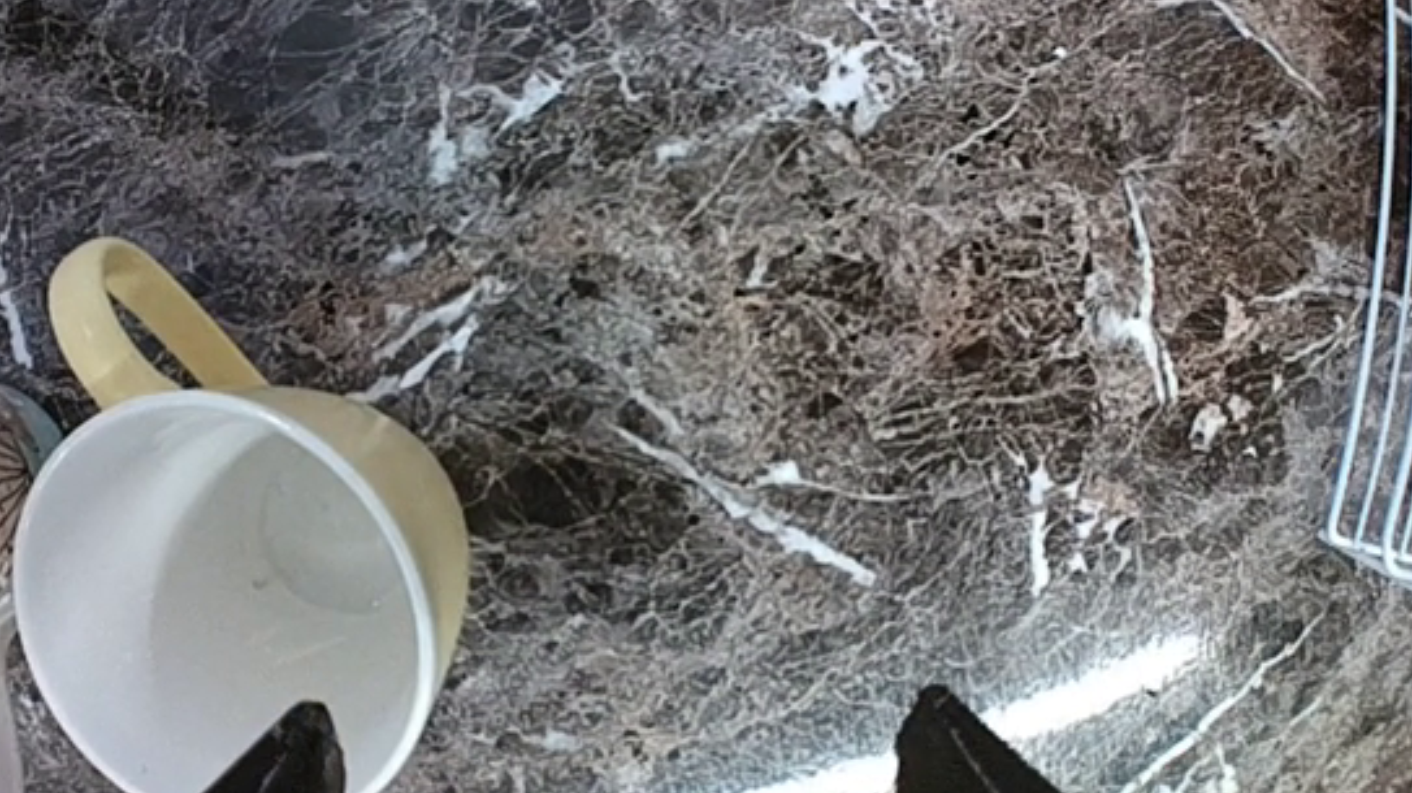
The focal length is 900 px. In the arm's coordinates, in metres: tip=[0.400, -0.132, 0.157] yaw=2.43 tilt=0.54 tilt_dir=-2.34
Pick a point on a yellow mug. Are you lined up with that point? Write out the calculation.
Yellow mug: pixel (245, 544)
Where the gripper would land: (603, 540)
Offset right in the image ≈ -0.096 m
Offset up in the image ≈ -0.001 m
Image right, in the arm's axes = (cos(yaw), sin(yaw)) = (cos(2.43), sin(2.43)) = (-0.757, 0.653)
Image up, in the arm's axes = (-sin(yaw), cos(yaw)) = (-0.653, -0.757)
Move = offset right × image right + offset up × image up = -0.096 × (-0.757, 0.653) + (-0.001) × (-0.653, -0.757) = (0.073, -0.062) m
Target = tip + move = (0.400, -0.132) + (0.073, -0.062) = (0.473, -0.194) m
Length of the move = √(0.073² + (-0.062)²) = 0.096 m
Lined up (within 0.02 m)? 0.096 ≥ 0.02, so no
